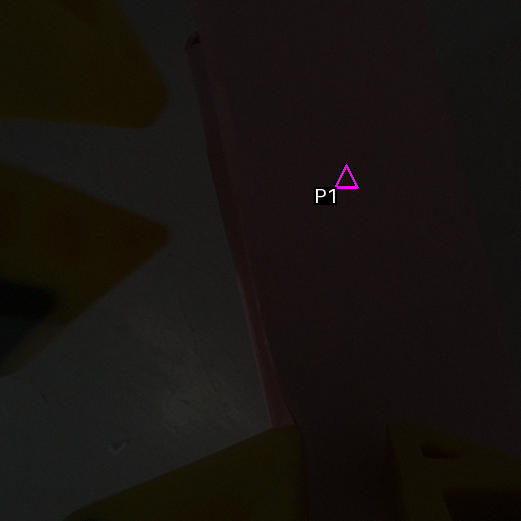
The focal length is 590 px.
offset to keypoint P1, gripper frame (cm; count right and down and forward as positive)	(0.0, -3.9, 2.2)
